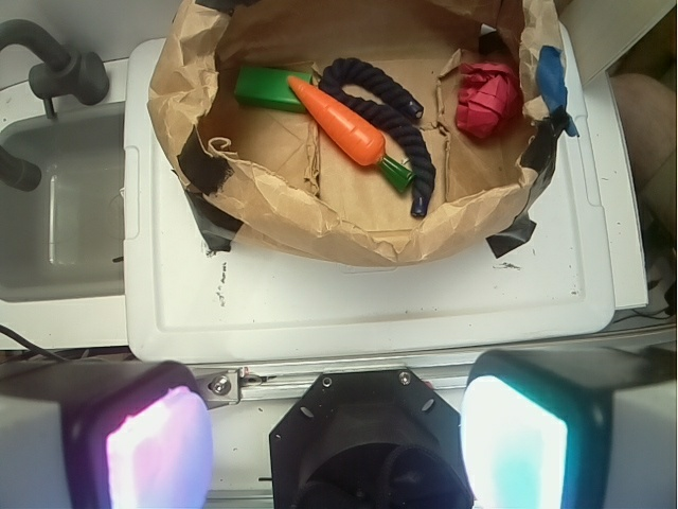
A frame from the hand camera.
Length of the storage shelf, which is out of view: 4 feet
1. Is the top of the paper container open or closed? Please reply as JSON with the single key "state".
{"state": "open"}
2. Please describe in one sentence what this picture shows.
A robot's gripper is positioned near a brown paper container holding several small objects, which stands on a white plastic surface beside a sink.
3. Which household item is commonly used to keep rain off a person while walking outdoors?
An umbrella
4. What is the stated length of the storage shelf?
4 feet
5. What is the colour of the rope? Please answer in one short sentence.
The rope is dark navy blue.
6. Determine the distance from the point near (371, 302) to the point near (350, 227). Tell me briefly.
Close to 128 millimetres.
